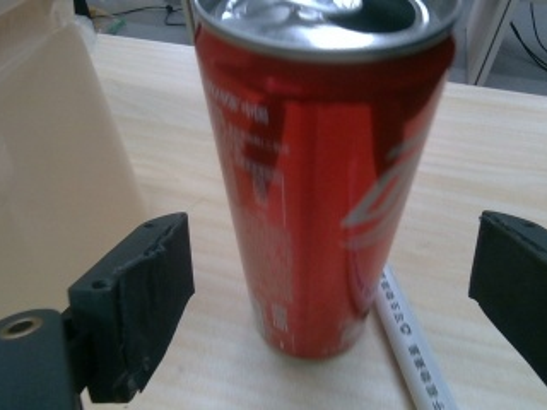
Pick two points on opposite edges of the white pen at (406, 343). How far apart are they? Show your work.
Actual size ~ 1.5 cm
Edges: (393, 350), (423, 336)
Apparent size = sqrt((423 - 393)**2 + (350 - 336)**2) = 33 px
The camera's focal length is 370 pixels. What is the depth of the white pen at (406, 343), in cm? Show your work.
Distance from the camera = focal length * actual size / apparent size = 370 * 1.5 / 33 = 16.8 cm
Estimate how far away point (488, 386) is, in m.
0.164
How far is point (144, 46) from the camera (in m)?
0.365
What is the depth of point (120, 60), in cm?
34.7
